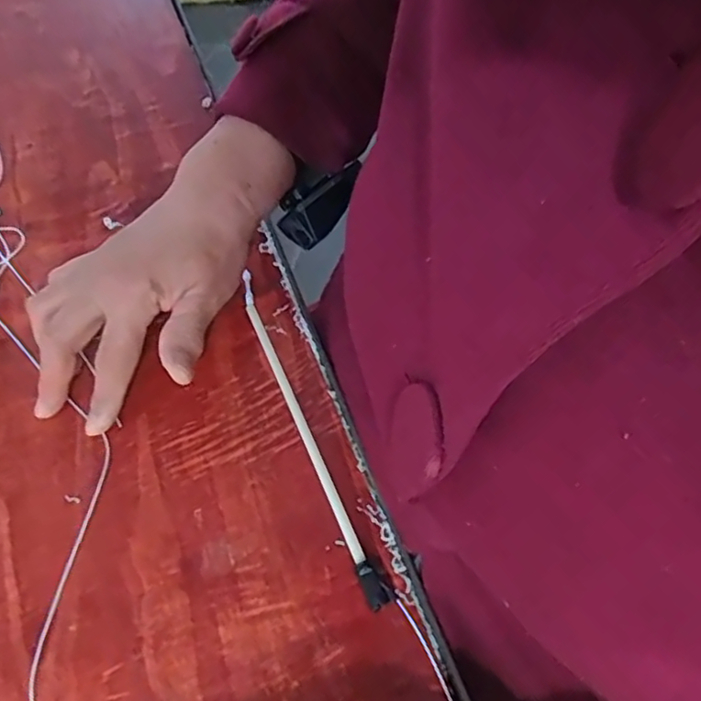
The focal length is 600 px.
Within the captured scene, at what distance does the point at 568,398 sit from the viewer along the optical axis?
153mm

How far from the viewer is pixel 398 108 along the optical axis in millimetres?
229

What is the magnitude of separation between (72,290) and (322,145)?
0.580 ft

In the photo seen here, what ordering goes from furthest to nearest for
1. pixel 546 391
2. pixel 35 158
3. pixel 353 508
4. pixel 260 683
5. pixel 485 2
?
pixel 35 158, pixel 353 508, pixel 260 683, pixel 485 2, pixel 546 391

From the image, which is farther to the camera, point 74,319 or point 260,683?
point 74,319

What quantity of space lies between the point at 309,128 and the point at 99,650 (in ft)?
1.02

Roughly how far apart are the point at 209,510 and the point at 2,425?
134 millimetres

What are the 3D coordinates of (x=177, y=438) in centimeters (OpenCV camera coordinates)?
(-10.0, 5.0, 34.8)

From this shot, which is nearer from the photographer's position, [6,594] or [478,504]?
[478,504]

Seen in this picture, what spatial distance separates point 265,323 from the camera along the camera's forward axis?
1.282 feet

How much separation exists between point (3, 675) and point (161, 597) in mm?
74

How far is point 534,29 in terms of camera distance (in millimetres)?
168

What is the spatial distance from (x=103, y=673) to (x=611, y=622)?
233 millimetres

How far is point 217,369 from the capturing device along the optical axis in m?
0.38

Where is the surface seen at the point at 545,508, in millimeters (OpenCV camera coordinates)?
(56, 45, 172)

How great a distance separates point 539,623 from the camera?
20.2 cm

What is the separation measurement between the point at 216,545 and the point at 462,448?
0.593 feet

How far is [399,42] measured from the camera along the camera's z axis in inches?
9.02

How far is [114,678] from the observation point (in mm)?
283

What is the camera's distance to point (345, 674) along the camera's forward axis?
286 millimetres

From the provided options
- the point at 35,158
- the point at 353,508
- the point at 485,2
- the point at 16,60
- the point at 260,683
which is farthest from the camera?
the point at 16,60

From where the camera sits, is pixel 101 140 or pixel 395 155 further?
pixel 101 140

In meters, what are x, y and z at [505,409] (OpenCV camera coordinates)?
(0.043, 0.017, 0.167)
